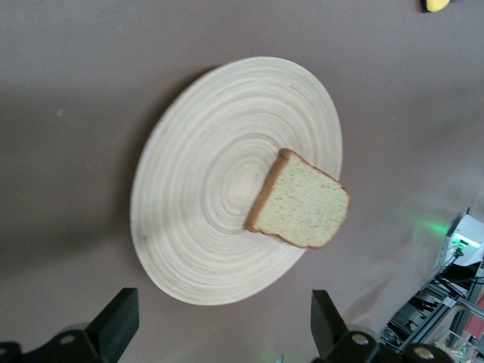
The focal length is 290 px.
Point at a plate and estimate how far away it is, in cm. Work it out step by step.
Position in the image: (209, 155)
Edge pixels: (177, 299), (289, 61)
Apparent span = √((289 − 177)² + (299 − 61)²) = 263 px
True span ≈ 28.7 cm
Depth = focal length × true span ÷ apparent span = 290 × 28.7 ÷ 263 = 31.6 cm
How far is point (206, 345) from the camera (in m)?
0.45
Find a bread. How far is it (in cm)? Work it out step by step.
Position in the image: (299, 207)
Edge pixels: (285, 240), (319, 170)
Apparent span = √((319 − 285)² + (240 − 170)²) = 78 px
True span ≈ 10.6 cm
Depth = focal length × true span ÷ apparent span = 290 × 10.6 ÷ 78 = 39.4 cm
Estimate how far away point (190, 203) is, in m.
0.32
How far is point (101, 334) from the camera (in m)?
0.12
